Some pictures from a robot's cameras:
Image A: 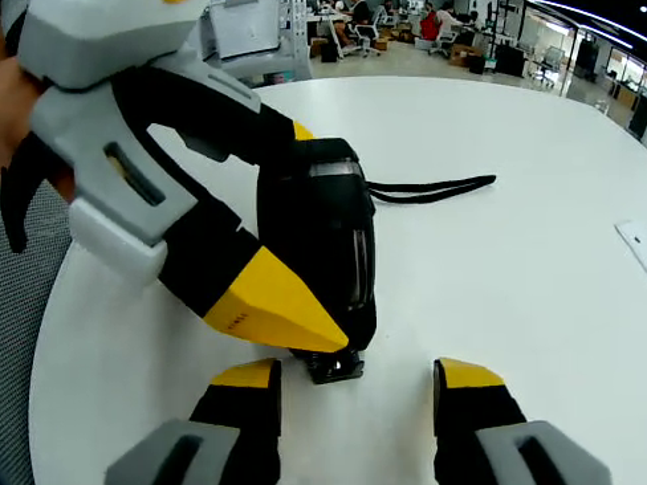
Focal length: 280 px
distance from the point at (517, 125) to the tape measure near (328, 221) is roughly 15.3 inches
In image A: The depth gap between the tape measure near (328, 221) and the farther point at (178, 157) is 7.6 inches.
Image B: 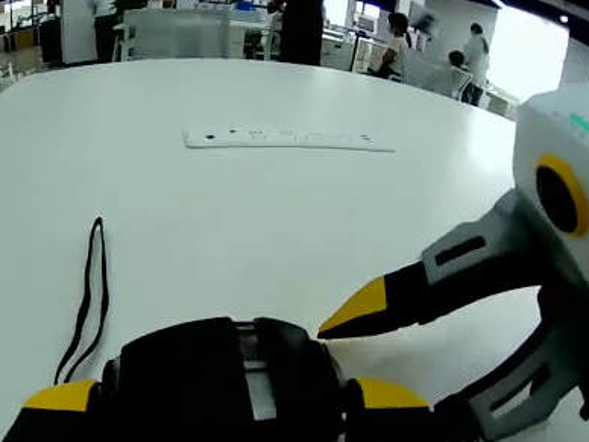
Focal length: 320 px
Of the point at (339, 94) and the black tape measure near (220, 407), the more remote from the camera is the point at (339, 94).
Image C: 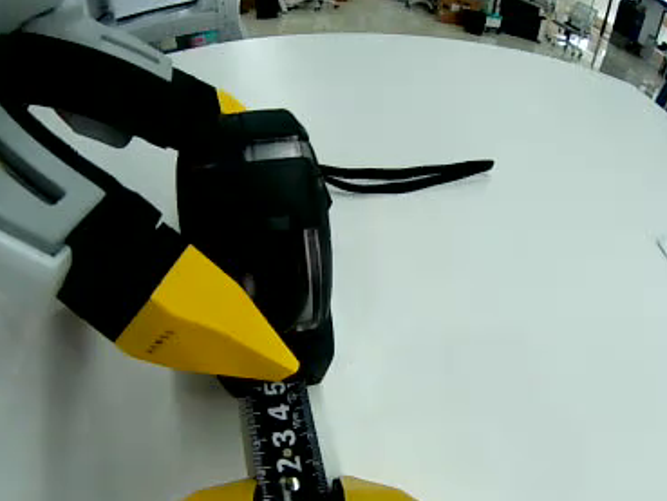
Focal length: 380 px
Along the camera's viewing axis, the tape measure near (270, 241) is 3.9 inches out.
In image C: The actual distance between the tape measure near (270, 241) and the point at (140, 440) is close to 3.7 inches.
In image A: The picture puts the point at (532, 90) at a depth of 18.7 inches.
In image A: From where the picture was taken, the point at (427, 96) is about 14.7 inches away.
